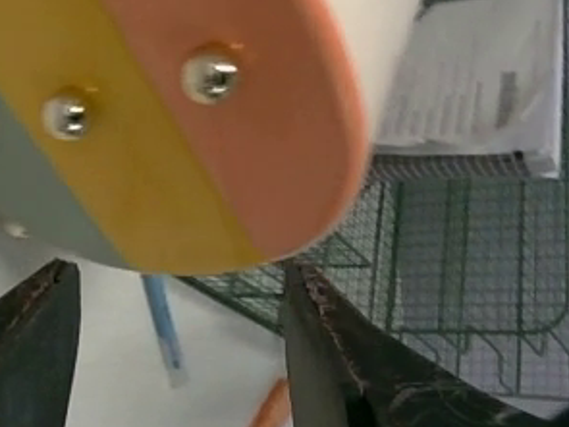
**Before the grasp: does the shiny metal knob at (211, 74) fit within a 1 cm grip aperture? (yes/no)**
no

